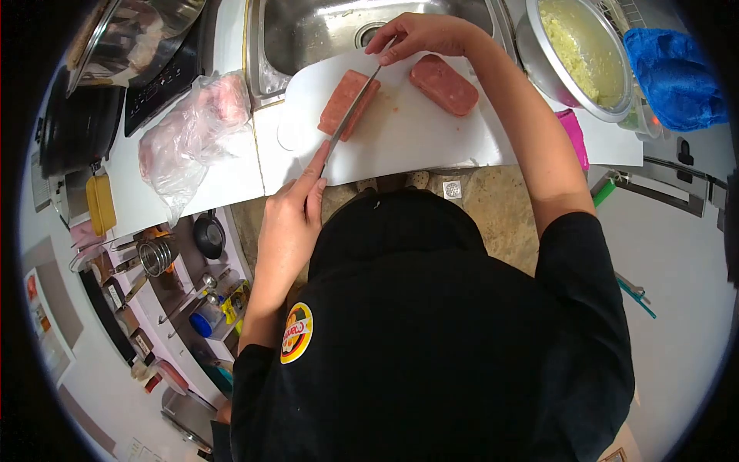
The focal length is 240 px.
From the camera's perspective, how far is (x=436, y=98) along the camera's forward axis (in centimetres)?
28.0

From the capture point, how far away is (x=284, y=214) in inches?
8.96

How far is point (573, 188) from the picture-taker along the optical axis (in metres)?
0.18

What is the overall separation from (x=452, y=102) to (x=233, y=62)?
0.38 m

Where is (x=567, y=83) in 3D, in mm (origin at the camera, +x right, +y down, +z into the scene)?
(236, -180, 184)

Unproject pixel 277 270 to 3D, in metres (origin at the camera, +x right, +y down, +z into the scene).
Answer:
(-0.111, 0.047, 0.238)

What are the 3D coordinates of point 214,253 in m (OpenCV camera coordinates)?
(-1.089, 0.178, 1.277)

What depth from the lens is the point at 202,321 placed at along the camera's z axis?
0.98 metres

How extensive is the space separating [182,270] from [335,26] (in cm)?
126.1

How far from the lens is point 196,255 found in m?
1.23

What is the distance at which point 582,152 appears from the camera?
0.30 meters

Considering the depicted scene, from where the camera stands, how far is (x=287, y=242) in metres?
0.23

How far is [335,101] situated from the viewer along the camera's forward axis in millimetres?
262

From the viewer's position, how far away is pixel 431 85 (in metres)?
0.26

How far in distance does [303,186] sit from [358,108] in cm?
12.0

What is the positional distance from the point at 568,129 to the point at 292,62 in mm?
563
